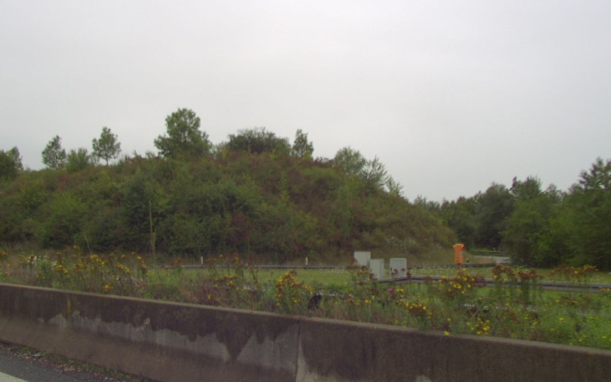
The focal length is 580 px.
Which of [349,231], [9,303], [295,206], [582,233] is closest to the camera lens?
[9,303]

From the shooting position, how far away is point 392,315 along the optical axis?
204 inches

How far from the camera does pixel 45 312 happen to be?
281 inches

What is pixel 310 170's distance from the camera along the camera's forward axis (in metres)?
76.9

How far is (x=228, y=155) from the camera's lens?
76.3 meters

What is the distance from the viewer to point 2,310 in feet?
25.7

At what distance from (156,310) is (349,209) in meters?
56.2

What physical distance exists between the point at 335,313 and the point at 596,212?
37.8 m

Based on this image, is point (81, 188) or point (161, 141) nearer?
point (81, 188)

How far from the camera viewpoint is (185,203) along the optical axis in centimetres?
5821

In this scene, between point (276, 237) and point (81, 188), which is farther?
point (81, 188)

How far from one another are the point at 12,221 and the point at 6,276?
60687 millimetres

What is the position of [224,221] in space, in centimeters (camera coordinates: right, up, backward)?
(-821, -288, -5741)

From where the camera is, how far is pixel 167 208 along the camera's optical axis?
59620 millimetres

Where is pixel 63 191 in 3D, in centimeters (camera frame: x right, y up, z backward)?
(-3042, 4, -6932)

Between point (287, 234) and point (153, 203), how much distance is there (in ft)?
46.5

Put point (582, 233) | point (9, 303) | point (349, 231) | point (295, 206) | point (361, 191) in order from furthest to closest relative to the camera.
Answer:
point (361, 191) → point (295, 206) → point (349, 231) → point (582, 233) → point (9, 303)

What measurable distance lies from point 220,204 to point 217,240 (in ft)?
12.3

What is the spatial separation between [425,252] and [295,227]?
17099 mm

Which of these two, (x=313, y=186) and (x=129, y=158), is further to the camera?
(x=129, y=158)

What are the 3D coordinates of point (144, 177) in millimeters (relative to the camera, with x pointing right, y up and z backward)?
(-19038, 1574, -66193)

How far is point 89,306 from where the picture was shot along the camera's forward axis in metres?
6.54

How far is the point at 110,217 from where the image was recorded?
57.4m
